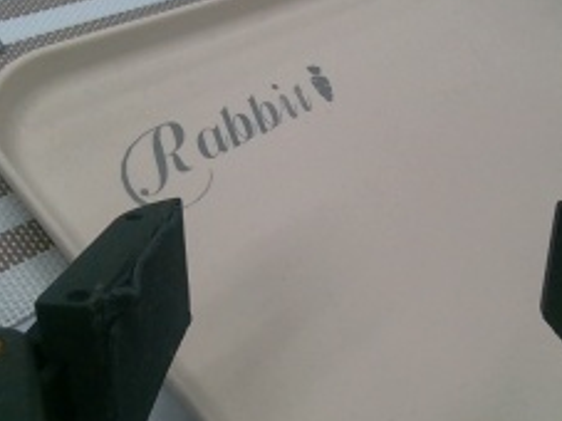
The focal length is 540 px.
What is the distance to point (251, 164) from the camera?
0.627ft

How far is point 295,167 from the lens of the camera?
0.644 feet

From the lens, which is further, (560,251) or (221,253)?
(221,253)

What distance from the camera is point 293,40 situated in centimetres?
23.6

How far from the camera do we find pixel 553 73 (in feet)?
0.929

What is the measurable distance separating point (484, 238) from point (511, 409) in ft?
0.213

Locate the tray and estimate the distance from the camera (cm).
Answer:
(407,117), 22.9 cm

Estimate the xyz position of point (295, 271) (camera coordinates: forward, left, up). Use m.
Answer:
(0.172, -0.005, -0.019)

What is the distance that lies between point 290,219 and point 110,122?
0.069 meters

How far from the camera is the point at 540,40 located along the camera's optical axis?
299 millimetres

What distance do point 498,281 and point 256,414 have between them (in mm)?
103

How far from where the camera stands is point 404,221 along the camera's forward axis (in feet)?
0.642

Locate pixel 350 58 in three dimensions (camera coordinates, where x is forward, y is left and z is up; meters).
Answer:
(0.241, -0.031, 0.068)

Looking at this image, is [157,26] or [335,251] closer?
[335,251]

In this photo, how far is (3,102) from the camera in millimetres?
168

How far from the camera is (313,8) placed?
0.253 metres

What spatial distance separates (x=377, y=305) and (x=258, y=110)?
0.087 m

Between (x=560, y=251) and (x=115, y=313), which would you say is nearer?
(x=115, y=313)
